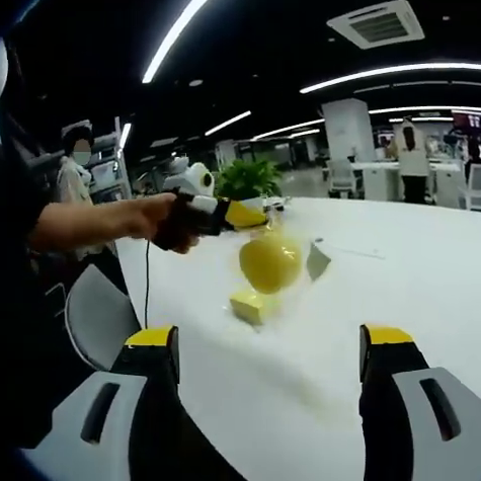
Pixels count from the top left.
Q1. What distance is the green plant from the camera at? [cm] Format: JSON
A1. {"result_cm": 93.7}

Q2. width check, the round yellow ball vs 20 centimetres: is it wider
Format: JSON
A2. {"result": false}

Q3. If I'm looking through this camera, how far away is the yellow block? [cm] Format: JSON
A3. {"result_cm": 38.6}

Q4. What depth does the camera see the white desk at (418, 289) at? [cm] Format: JSON
A4. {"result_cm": 36.5}

Q5. I want to know how far the green plant at (251, 179) is from the round yellow ball at (268, 262). [cm] Format: JSON
A5. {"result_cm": 76.4}

